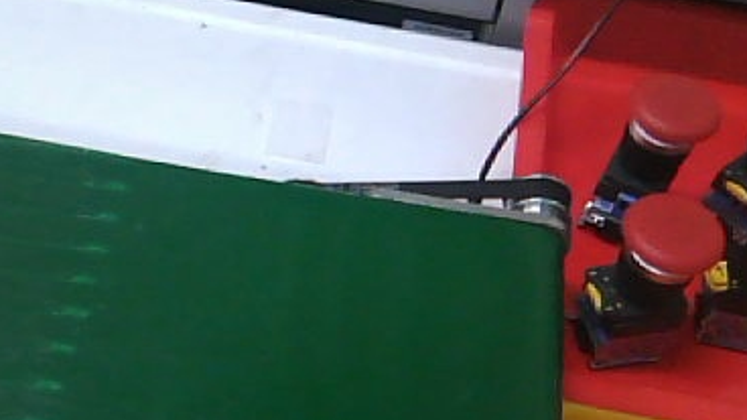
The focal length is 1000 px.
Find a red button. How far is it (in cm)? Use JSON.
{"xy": [672, 234], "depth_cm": 37.3}
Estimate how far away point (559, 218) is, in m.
0.385
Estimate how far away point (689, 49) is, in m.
0.519
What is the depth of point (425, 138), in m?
0.501
